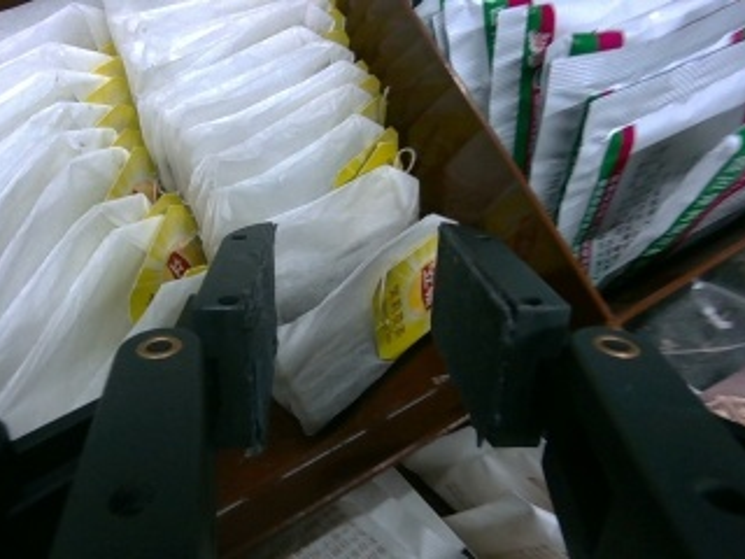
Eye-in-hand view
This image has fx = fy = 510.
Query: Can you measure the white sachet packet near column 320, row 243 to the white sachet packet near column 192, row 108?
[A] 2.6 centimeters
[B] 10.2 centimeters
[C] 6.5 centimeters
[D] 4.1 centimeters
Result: [D] 4.1 centimeters
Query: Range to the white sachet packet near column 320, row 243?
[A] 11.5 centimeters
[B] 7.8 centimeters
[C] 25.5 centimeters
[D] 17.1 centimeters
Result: [A] 11.5 centimeters
